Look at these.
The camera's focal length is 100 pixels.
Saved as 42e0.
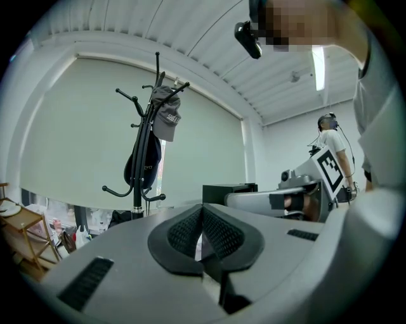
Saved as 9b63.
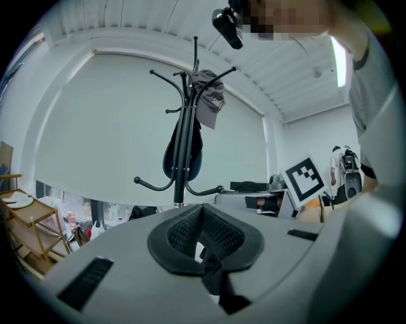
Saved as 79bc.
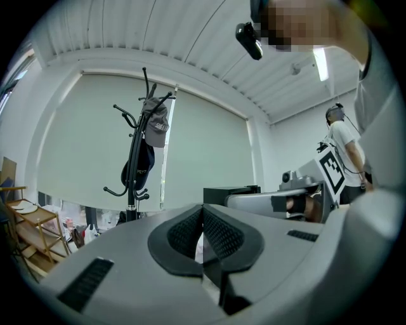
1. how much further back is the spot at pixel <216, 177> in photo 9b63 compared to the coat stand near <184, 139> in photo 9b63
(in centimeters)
82.2
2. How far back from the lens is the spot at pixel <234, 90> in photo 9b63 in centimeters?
148.9
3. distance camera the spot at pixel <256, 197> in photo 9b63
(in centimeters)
13.7
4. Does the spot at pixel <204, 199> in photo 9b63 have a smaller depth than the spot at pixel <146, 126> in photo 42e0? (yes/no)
no
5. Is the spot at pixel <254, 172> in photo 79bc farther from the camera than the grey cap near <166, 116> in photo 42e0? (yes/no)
yes
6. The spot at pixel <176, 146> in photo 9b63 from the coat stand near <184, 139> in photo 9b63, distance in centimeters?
3.6
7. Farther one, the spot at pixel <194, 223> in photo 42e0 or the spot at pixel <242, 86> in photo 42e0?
spot at pixel <242, 86> in photo 42e0
